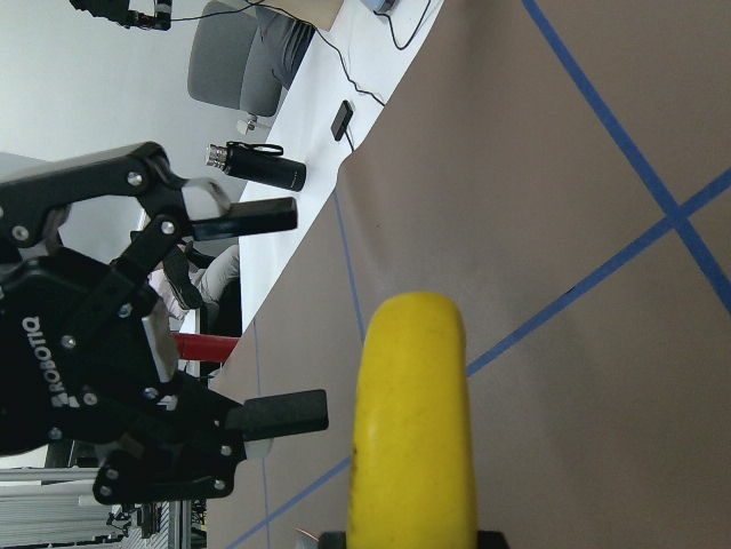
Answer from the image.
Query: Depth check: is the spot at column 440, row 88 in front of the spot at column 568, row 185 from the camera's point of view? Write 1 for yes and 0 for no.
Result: 0
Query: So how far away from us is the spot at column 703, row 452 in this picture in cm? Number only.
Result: 31.0
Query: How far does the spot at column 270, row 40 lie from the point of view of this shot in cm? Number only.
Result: 151.9
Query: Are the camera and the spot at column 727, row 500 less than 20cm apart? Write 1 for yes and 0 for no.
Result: 0
